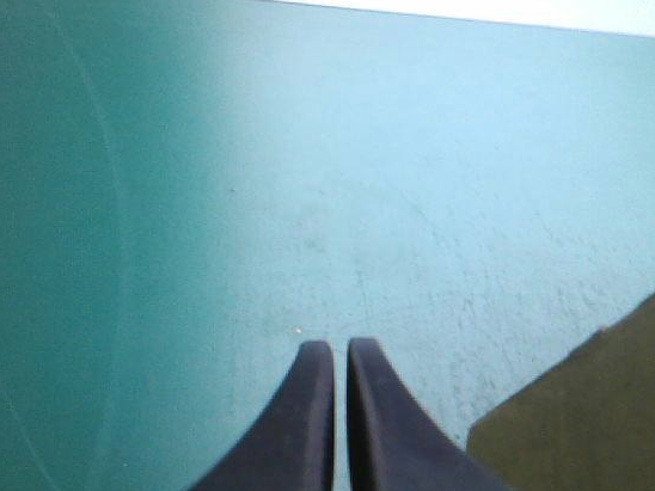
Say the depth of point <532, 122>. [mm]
554 millimetres.
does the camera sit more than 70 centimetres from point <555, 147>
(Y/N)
N.
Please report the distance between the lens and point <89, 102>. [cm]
48.7 centimetres.
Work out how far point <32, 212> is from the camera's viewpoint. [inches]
16.5 inches.
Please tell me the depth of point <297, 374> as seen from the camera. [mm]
101 millimetres.
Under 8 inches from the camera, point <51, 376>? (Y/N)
N.
